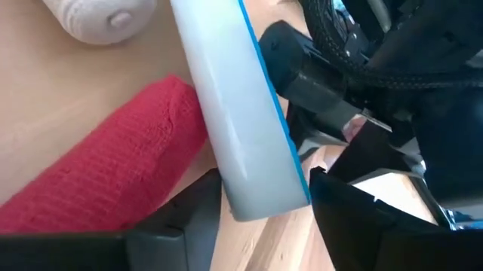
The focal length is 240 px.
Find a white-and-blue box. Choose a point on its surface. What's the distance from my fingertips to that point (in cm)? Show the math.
Where the fingertips would meet: at (269, 177), depth ≈ 10.9 cm
White-and-blue box: at (259, 199), depth ≈ 10.0 cm
Forward = object depth - fingertip depth = 10.0 - 10.9 = -0.9 cm
Right of the fingertips ≈ -0.5 cm
Down from the fingertips ≈ 0.8 cm
Distance = sqrt(forward^2 + right^2 + down^2) = sqrt((-0.9)^2 + (-0.5)^2 + 0.8^2) = 1.3 cm
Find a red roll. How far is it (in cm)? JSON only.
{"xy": [99, 165], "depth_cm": 8.4}
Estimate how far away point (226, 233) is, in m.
0.149
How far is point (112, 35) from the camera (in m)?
0.123
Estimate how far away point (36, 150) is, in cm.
9.9
